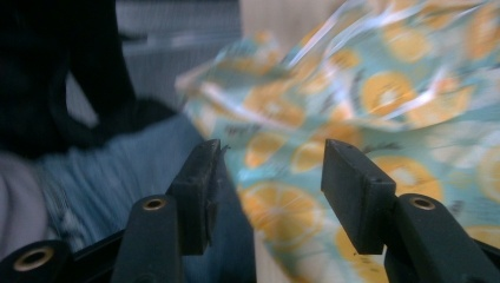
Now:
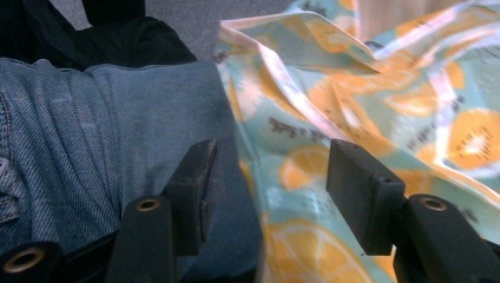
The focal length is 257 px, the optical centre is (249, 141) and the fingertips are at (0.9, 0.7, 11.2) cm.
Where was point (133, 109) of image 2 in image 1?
[143, 160]
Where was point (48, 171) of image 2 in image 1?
[97, 218]
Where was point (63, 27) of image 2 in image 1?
[81, 127]
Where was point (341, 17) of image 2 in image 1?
[261, 47]
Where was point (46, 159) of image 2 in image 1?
[93, 210]
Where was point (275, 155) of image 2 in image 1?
[239, 150]
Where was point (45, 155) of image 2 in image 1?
[92, 207]
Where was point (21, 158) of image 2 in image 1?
[78, 209]
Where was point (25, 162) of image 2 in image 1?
[81, 211]
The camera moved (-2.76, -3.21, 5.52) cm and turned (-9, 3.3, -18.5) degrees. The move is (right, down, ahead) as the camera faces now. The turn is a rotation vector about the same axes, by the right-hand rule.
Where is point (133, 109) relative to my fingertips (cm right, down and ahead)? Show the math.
Same point in image 1: (143, 160)
Lens distortion: small
Corrected for the turn = (143, 160) rotated by (9, -3.3, 18.5) degrees = (130, 82)
Shift in y = 82 - 109 = -27 px
Pixels from centre = 82 - 141 = -59 px
Depth = (focal length * move down - pixels from centre * move ahead) / shift = (257 * (-3.21) - (-59) * 5.52) / (-27) = (-824.97 - (-325.68)) / (-27) = -499.29 / (-27) = 18.5 cm
Right of the camera = (x - centre x) * depth / focal length = (133 - 249) * 18.5 / 257 = -8.4 cm
Down from the camera = (y - centre y) * depth / focal length = (109 - 141) * 18.5 / 257 = -2.3 cm
Offset = (right, down, depth) - fingertips = (-8.4, -2.3, 18.5) - (0.9, 0.7, 11.2) = (-9.3, -3.0, 7.3) cm
Between the fingers? no
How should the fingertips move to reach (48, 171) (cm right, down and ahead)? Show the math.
Same point in image 1: (97, 218)
Lens distortion: small
Corrected for the turn = (97, 218) rotated by (9, -3.3, 18.5) degrees = (69, 124)
Shift in y = 124 - 171 = -47 px
Pixels from centre = 124 - 141 = -17 px
Depth = (focal length * move down - pixels from centre * move ahead) / shift = (257 * (-3.21) - (-17) * 5.52) / (-47) = (-824.97 - (-93.84)) / (-47) = -731.13 / (-47) = 15.6 cm
Right of the camera = (x - centre x) * depth / focal length = (48 - 249) * 15.6 / 257 = -12.2 cm
Down from the camera = (y - centre y) * depth / focal length = (171 - 141) * 15.6 / 257 = 1.8 cm
Offset = (right, down, depth) - fingertips = (-12.2, 1.8, 15.6) - (0.9, 0.7, 11.2) = (-13.1, 1.1, 4.4) cm
Between the fingers? no
